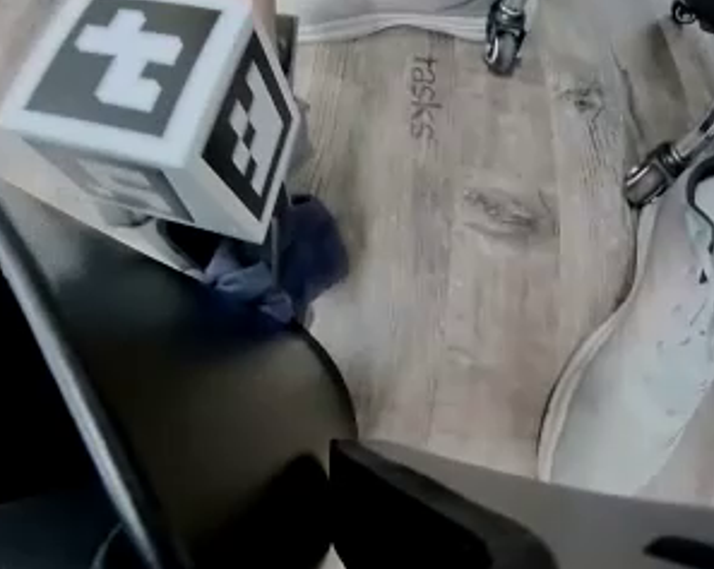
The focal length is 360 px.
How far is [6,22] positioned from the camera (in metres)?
0.379

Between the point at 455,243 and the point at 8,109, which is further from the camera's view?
the point at 455,243

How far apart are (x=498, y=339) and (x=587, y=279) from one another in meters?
0.097

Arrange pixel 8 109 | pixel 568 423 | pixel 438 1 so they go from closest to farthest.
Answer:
pixel 8 109, pixel 568 423, pixel 438 1

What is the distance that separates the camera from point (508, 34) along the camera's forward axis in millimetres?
292

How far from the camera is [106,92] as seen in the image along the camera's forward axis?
0.263 ft

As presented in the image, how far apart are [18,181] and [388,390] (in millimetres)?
473

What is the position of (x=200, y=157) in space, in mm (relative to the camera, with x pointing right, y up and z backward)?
(-43, 36, -92)

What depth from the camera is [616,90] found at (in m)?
0.324

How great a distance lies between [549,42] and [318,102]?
0.885 ft

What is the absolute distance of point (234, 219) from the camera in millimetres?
124

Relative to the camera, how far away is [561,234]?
0.971 ft

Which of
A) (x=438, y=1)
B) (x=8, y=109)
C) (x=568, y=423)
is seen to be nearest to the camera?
(x=8, y=109)

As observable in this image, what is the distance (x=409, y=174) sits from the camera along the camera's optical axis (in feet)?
1.006

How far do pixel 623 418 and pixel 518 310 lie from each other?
0.111 metres

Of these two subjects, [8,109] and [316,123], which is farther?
[316,123]

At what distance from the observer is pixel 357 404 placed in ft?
0.896

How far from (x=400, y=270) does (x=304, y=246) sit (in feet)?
0.270

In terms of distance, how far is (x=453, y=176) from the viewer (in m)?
0.306

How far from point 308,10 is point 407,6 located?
0.099 metres

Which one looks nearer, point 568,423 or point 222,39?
point 222,39

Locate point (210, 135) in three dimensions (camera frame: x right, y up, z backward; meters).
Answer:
(-0.041, 0.043, -0.093)

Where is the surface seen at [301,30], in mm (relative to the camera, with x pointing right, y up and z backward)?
(-52, 266, -324)
